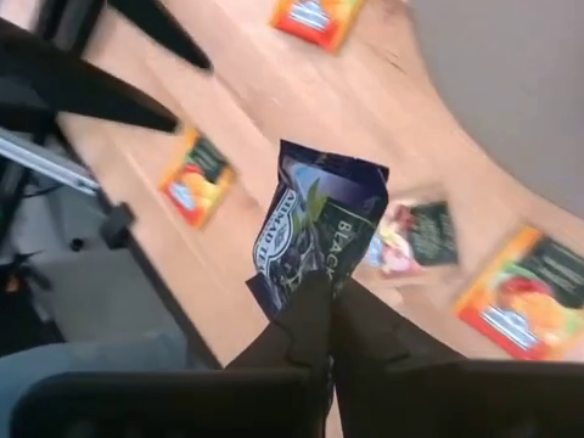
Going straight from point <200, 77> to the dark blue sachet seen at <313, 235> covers 29 cm.
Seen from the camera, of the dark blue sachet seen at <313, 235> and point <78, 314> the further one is point <78, 314>.
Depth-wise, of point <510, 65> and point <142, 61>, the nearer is point <510, 65>.
